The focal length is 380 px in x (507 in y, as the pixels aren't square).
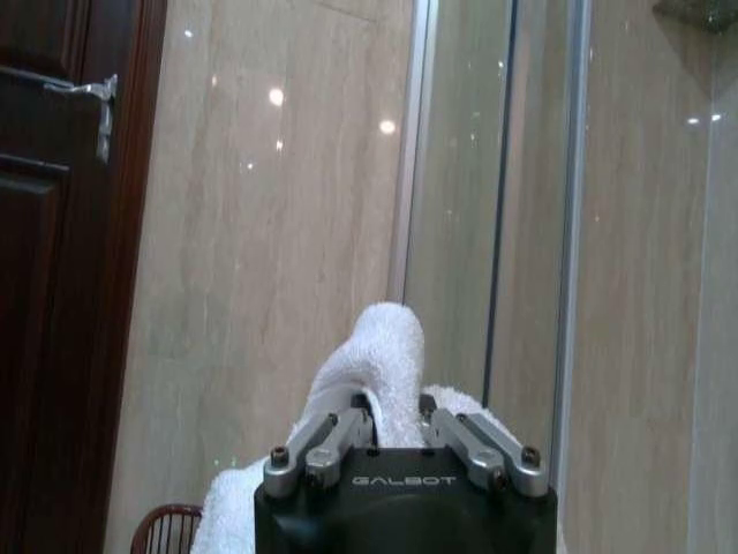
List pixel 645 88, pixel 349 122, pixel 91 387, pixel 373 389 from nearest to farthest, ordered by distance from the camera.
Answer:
pixel 373 389 → pixel 91 387 → pixel 349 122 → pixel 645 88

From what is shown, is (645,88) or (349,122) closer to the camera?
(349,122)

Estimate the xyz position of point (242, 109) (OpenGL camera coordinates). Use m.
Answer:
(-0.281, 0.274, -0.794)

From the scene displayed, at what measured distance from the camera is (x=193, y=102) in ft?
2.535

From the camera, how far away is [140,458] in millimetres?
725

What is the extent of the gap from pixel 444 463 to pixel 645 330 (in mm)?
1093

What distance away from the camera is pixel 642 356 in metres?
0.982

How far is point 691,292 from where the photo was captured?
1.001m

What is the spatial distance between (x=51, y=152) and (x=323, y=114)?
1.932ft

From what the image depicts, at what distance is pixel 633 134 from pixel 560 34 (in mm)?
742

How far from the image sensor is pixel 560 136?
1.394 feet

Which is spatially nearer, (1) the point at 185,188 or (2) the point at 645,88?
(1) the point at 185,188

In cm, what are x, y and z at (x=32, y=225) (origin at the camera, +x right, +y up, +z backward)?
(-73.0, 8.9, -79.4)

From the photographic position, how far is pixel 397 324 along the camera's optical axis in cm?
23.1

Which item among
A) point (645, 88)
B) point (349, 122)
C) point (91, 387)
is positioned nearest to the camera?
point (91, 387)

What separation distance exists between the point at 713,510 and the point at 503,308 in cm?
86.3

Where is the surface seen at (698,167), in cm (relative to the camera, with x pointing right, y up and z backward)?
(87.8, 23.1, -102.5)

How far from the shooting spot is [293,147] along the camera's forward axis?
81.5 cm

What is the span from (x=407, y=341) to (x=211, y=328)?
2.121 ft

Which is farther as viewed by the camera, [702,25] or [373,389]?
[702,25]

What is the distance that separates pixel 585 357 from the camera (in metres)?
0.936

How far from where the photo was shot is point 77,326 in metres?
0.808

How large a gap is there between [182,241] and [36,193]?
1.138 feet
